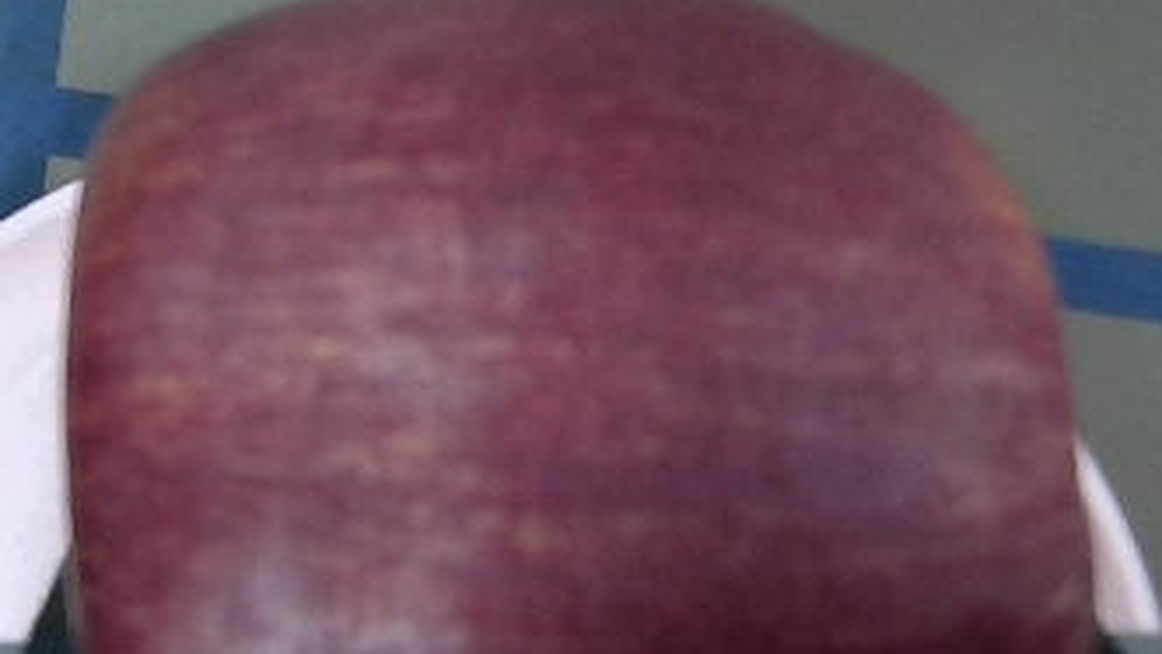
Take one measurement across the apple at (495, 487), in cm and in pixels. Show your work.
True size ≈ 6.6 cm
Edge pixels: (68, 487), (1079, 487)
Apparent size = 1079 − 68 = 1011 px
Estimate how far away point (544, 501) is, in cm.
9.6
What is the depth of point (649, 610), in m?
0.096
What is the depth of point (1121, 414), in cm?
23.3
